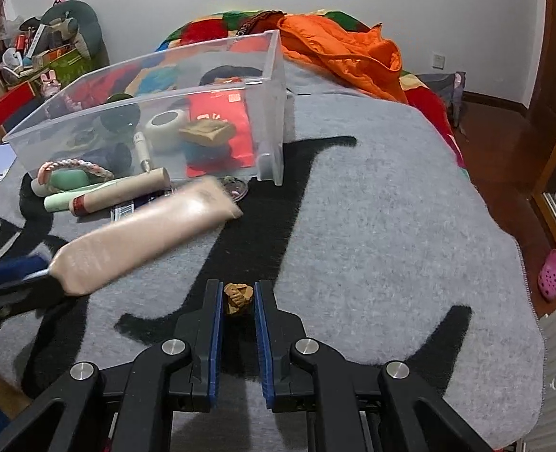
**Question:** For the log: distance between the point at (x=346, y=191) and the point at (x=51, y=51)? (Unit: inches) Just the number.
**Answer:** 77.5

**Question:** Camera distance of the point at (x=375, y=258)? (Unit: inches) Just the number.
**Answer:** 6.1

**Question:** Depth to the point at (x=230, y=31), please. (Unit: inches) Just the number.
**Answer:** 30.0

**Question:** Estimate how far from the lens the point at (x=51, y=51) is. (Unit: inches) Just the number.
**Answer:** 45.3

